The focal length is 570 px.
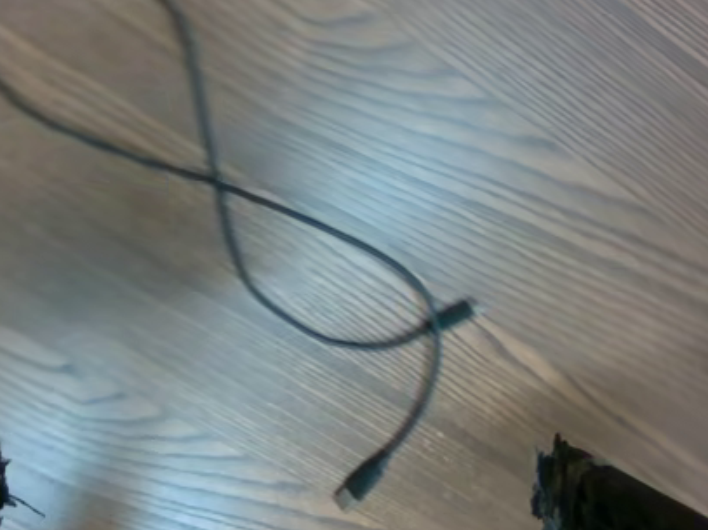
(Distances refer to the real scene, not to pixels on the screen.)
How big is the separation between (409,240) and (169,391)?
7.31 inches

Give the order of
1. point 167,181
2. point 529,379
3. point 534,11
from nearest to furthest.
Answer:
point 167,181 → point 534,11 → point 529,379

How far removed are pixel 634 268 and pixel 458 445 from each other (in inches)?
6.71

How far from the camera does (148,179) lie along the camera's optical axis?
0.333 metres

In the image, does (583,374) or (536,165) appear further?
(583,374)

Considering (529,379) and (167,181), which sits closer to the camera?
(167,181)

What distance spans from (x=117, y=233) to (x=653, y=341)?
14.64 inches

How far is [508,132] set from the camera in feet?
1.231

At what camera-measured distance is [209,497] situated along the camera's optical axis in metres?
0.379

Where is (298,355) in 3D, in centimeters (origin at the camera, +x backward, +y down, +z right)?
(-37.3, 6.0, -3.8)

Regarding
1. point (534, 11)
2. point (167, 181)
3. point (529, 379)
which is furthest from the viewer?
point (529, 379)

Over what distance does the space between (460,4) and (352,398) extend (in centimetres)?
25.9

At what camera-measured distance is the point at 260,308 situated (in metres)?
0.362

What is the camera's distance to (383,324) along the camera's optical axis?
1.250 feet

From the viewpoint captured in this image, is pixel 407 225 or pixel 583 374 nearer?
pixel 407 225

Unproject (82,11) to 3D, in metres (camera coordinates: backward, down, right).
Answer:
(-0.309, -0.147, -0.157)

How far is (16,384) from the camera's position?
13.31 inches

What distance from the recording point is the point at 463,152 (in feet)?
1.218

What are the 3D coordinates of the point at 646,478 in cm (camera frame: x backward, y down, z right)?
(-44.5, 15.8, 21.3)

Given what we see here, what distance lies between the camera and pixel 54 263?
12.99 inches

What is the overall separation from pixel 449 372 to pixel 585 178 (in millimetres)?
156

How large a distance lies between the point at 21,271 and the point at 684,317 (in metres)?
0.446

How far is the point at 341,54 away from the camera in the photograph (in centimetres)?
34.5
